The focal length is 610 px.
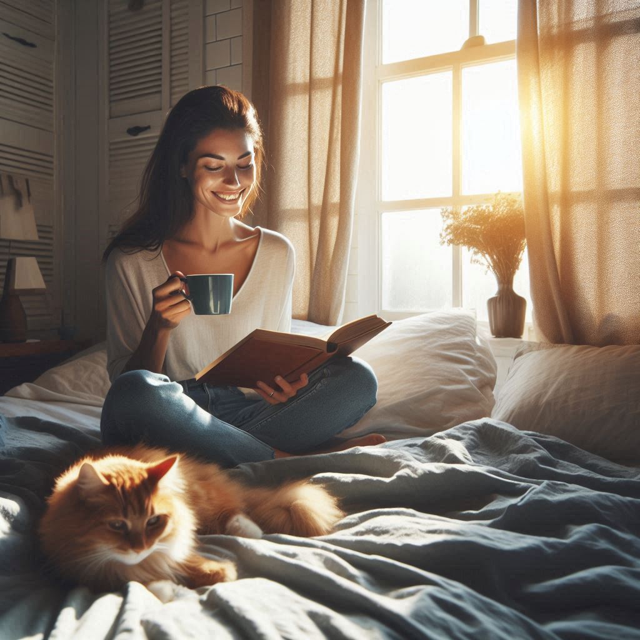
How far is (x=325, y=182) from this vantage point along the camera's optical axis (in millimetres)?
2574

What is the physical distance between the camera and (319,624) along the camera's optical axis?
25.0 inches

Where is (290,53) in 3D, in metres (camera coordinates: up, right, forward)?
(1.19, -0.13, 2.72)

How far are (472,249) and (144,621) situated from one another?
1970mm

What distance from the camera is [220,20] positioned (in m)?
3.03

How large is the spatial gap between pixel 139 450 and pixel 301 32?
2.25 m

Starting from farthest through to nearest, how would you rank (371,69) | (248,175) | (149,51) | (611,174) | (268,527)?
1. (149,51)
2. (371,69)
3. (611,174)
4. (248,175)
5. (268,527)

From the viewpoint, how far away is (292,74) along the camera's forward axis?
107 inches

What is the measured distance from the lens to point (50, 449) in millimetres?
1223

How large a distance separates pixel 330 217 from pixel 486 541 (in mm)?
1944

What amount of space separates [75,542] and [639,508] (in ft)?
2.67

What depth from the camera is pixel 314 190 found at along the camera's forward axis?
104 inches

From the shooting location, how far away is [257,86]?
2807 mm

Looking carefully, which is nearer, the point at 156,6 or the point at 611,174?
the point at 611,174

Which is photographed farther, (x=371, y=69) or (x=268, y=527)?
(x=371, y=69)

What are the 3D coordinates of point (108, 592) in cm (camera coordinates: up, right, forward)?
(-35, -27, 77)

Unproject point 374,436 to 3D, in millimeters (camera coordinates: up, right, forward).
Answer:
(-287, 133, 1494)

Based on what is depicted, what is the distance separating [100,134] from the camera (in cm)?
343

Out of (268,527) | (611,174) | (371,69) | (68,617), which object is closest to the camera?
(68,617)

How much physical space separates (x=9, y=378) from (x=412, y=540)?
260 centimetres

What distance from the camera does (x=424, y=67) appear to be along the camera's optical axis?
2643mm

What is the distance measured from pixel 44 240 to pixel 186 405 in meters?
2.62

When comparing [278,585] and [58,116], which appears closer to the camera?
[278,585]
